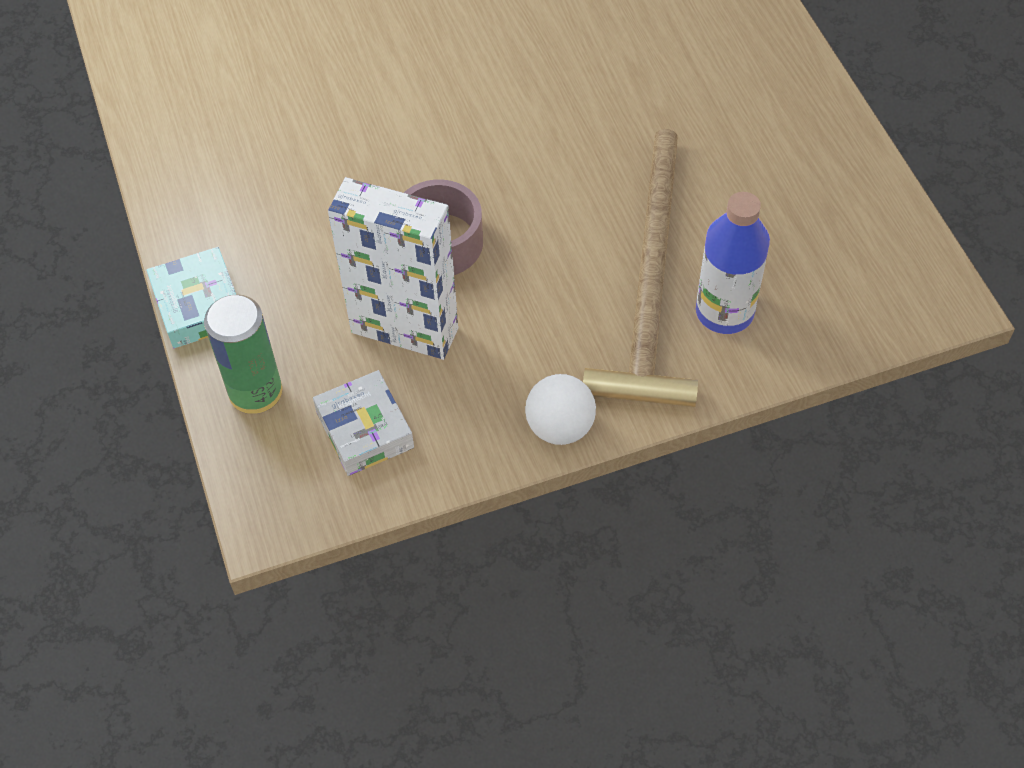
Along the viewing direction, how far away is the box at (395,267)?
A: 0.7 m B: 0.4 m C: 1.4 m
C
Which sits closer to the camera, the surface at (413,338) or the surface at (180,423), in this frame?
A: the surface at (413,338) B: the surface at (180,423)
A
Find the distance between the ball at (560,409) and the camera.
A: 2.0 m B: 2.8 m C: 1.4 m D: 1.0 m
C
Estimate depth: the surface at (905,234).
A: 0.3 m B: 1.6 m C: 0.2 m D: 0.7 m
B
